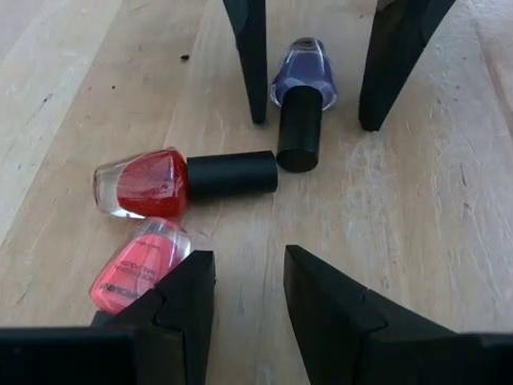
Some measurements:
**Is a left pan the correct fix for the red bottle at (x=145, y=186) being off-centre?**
yes

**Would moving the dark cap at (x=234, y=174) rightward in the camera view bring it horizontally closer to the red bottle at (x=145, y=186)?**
no

